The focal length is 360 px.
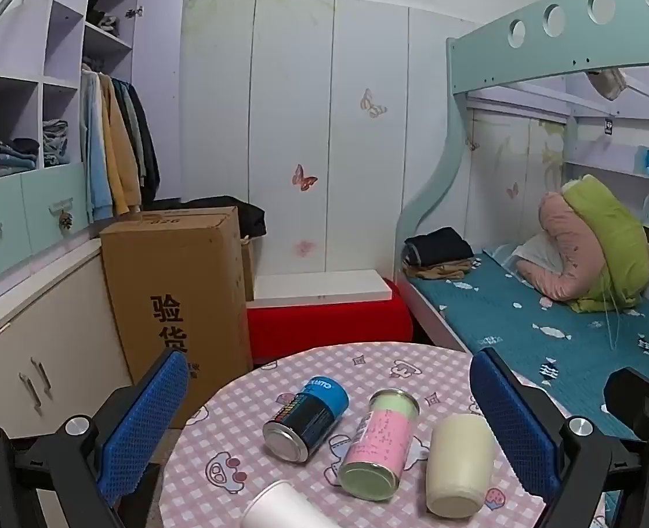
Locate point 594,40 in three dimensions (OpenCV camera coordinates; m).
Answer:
(0.777, -0.632, 0.647)

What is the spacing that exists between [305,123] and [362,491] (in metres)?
1.609

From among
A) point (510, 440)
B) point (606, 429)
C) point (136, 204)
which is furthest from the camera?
point (136, 204)

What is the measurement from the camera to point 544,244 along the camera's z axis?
4.940ft

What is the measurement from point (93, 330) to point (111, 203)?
0.453 m

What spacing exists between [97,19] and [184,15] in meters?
0.491

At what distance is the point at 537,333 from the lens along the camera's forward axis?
114.2 centimetres

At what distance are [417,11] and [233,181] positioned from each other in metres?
1.331

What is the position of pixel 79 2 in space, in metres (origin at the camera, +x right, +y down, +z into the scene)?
(-0.912, -0.945, 0.798)

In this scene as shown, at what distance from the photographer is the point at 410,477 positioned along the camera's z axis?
0.359 meters

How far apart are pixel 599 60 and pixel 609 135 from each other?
1.158 metres

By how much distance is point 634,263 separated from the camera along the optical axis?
111.5cm

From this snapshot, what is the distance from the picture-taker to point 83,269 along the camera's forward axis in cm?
91.8

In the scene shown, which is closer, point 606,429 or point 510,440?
point 510,440

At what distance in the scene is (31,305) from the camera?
648mm

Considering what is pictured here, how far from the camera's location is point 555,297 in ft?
4.414

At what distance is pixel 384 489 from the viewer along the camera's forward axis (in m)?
0.317

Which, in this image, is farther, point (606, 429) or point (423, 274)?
point (423, 274)

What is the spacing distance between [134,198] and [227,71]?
30.70 inches

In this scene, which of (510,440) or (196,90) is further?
(196,90)

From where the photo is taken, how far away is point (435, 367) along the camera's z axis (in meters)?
0.571

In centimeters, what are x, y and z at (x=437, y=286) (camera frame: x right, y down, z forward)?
(51.5, 10.6, 157.8)

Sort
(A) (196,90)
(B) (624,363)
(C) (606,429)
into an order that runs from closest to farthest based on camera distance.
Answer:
(C) (606,429), (B) (624,363), (A) (196,90)
